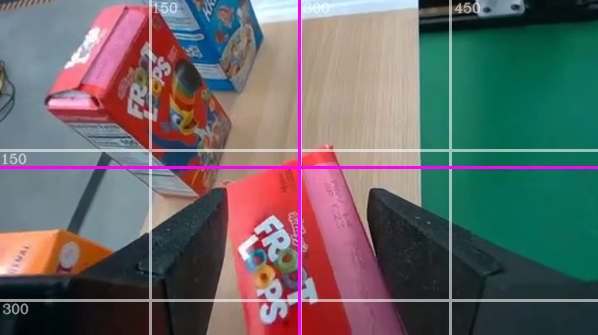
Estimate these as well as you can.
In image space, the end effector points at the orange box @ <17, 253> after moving down.
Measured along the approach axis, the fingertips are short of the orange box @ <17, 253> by 0.014 metres.
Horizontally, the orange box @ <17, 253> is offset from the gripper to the left.
